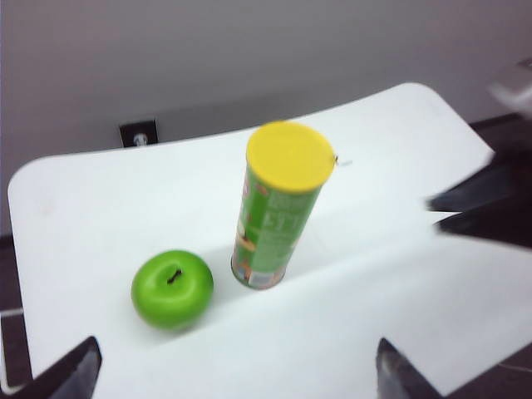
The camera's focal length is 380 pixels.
**how far forward along the tool axis is the apple relative to the finger tips
Measure in inches.**
8.3

**Looking at the image, how far left or right of the fingertips is the apple (inches)? Count right as positive.**
-3.6

